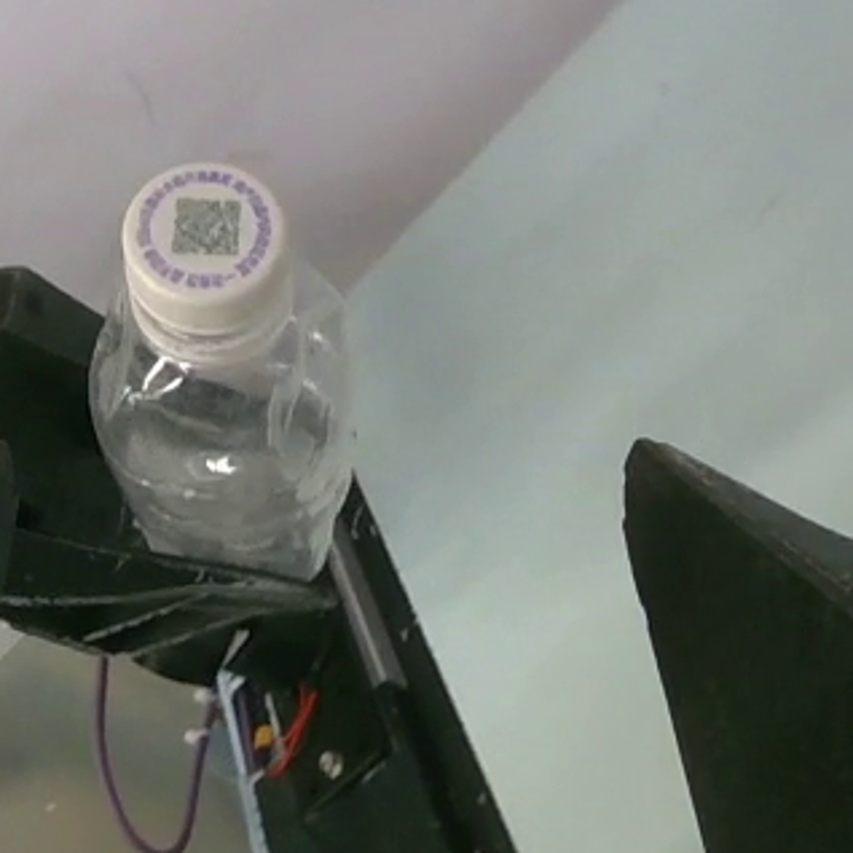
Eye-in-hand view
In the image, is the labelled bottle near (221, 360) down or up with respect to the white cap near (202, 229)?
Down

Based on the image, is the white cap near (202, 229) less than 10 mm across?
Nope

